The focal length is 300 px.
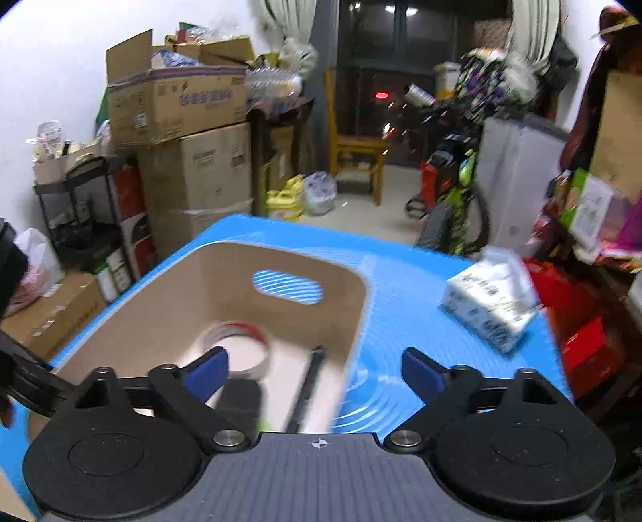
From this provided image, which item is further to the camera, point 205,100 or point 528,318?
point 205,100

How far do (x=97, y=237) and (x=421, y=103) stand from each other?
145.9 cm

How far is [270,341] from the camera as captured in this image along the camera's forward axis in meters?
0.349

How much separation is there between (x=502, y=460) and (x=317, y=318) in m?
0.300

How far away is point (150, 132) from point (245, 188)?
541mm

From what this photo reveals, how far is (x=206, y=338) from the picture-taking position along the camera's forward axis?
348 mm

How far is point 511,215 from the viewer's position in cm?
120.6

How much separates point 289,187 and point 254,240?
3.893 feet

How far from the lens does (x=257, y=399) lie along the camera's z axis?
27.1 cm

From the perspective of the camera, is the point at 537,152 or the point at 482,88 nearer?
the point at 537,152

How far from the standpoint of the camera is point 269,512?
3.8 cm

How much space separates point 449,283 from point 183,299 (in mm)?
358

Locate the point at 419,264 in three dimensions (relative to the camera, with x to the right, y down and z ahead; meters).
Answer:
(0.187, -0.034, 0.538)

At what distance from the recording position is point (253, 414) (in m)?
0.242

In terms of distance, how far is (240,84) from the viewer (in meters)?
0.948

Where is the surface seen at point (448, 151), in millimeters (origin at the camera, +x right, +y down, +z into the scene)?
(391, -398, 789)

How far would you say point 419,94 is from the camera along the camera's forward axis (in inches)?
43.12

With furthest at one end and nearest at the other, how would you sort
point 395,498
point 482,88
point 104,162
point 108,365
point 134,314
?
point 482,88 > point 104,162 > point 134,314 > point 108,365 > point 395,498

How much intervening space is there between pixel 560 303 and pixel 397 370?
84.9cm

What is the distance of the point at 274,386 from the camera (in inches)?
12.40

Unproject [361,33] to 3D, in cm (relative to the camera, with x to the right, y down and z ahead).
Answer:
(42.0, -248.8, 220.7)

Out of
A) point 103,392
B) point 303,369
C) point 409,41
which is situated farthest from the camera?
point 409,41

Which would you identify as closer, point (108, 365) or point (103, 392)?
point (103, 392)
